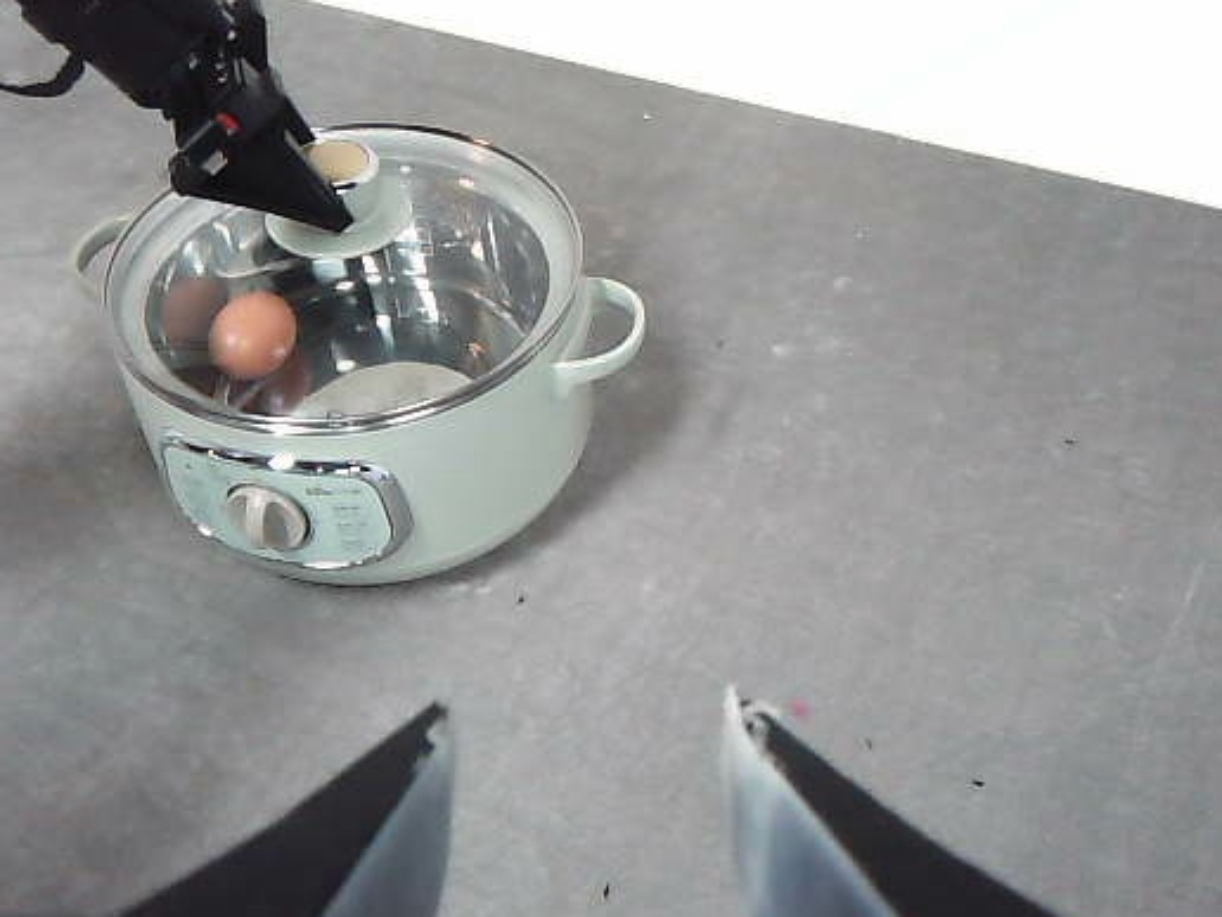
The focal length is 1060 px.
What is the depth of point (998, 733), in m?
0.52
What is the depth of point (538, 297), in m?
0.56
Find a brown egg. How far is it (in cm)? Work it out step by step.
Position in the image: (252, 332)
Edges: (253, 292), (253, 380)
Size in the image = 380 - 292 = 88 px
Physical size ≈ 4.8 cm
Distance from the camera = focal length · physical size / size in the image = 1060 · 4.8 / 88 = 57.8 cm
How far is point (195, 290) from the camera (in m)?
0.57
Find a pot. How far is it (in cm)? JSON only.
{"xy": [470, 491], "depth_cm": 52.2}
